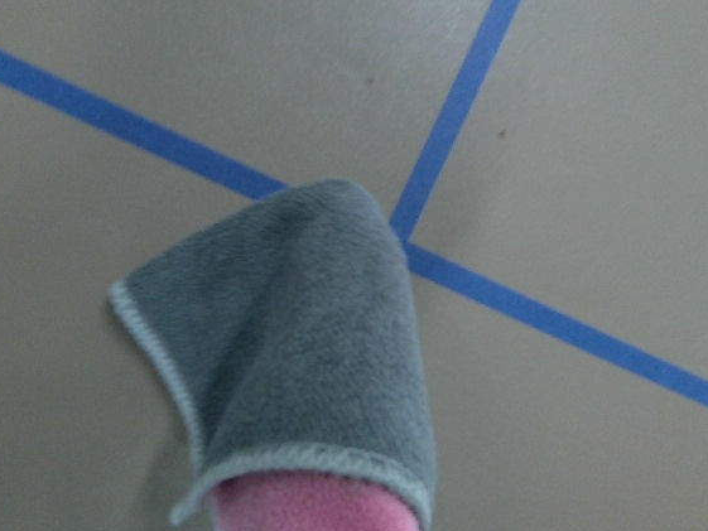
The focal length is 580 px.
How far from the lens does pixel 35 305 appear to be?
20.3 centimetres

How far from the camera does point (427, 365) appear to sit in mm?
231

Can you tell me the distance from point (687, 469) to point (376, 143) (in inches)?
7.70

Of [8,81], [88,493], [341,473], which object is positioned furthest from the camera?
[88,493]

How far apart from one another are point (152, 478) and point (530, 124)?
19.7 centimetres

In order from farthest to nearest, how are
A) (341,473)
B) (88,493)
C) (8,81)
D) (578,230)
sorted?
(578,230) → (88,493) → (8,81) → (341,473)

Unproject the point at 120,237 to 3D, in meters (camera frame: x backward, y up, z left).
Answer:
(-0.205, 0.010, 0.083)

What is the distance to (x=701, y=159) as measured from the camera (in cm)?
24.1

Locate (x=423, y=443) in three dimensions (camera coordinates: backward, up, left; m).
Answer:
(-0.144, -0.043, -0.017)

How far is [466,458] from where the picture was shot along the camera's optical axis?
9.38 inches

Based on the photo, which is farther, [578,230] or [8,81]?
[578,230]

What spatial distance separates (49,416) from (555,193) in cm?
20.7

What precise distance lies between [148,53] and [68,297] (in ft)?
0.294

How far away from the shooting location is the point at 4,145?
196 millimetres

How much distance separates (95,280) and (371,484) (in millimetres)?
132

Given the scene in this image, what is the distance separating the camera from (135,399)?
0.213m

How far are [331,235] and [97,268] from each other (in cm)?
8.7

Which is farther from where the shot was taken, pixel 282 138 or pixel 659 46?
pixel 659 46

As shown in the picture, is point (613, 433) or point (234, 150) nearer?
point (234, 150)

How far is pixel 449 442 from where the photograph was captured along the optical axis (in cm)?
23.6

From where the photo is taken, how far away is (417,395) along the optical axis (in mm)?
154

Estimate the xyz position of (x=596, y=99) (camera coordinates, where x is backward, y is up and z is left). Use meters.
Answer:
(-0.230, 0.066, -0.096)

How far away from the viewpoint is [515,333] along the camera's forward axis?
0.236 meters
